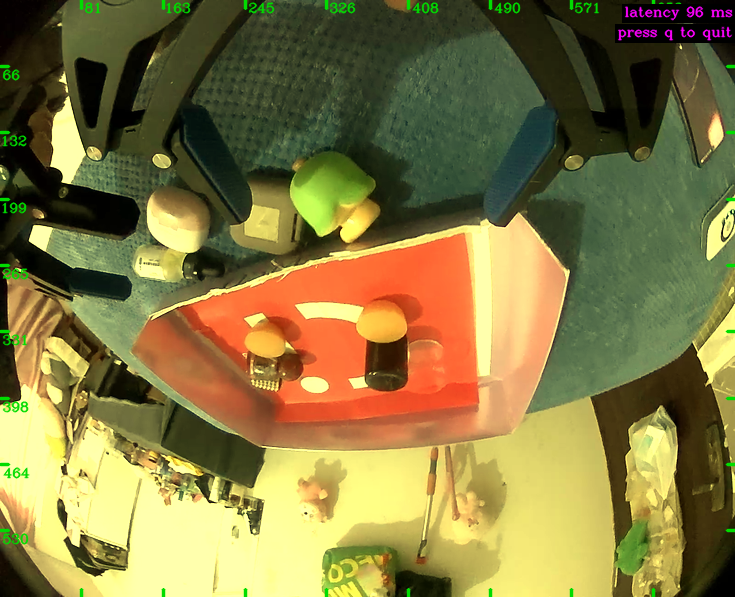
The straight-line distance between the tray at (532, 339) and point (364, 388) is 19.8 cm.
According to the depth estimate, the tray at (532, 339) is 17.1 cm from the camera.
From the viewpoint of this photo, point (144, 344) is 19.8 cm away.
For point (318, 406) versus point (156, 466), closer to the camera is point (318, 406).
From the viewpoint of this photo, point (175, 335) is 23.8 cm away.
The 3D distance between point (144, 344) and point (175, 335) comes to 4.1 cm.
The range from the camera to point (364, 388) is 31.3 cm.
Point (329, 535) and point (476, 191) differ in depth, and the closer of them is point (476, 191).
